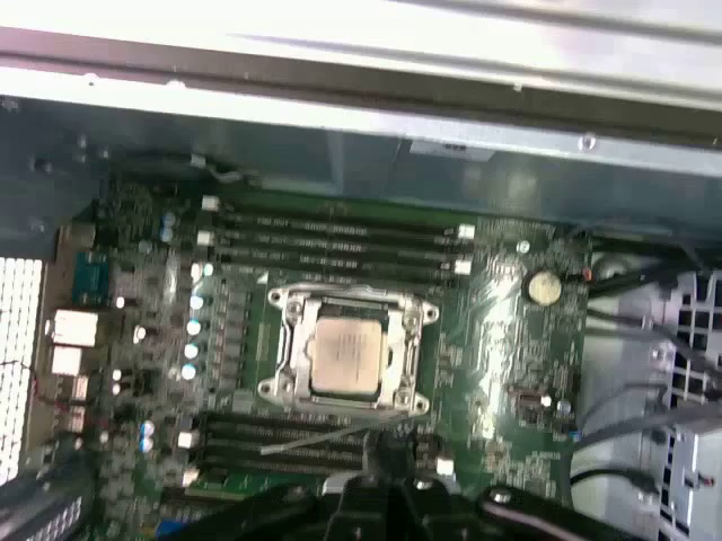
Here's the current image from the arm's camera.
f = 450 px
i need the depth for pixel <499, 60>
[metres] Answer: 0.233 metres
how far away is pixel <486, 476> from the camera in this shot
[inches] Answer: 10.5 inches
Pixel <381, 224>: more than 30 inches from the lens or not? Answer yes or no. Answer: no
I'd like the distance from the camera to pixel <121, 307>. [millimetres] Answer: 263 millimetres
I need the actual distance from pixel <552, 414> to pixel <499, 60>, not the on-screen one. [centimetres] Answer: 20.4 centimetres
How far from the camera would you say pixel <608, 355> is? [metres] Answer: 0.286 metres
